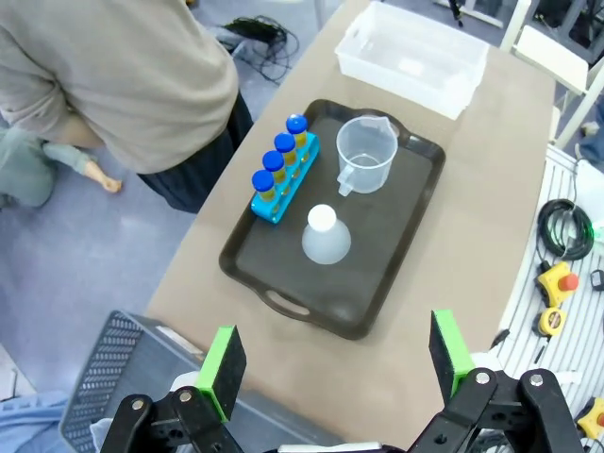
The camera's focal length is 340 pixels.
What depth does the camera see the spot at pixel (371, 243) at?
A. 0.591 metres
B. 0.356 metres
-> A.
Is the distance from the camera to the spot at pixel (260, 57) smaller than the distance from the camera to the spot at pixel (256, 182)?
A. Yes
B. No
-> B.
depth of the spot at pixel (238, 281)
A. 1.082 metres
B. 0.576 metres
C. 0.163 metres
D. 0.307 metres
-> B.
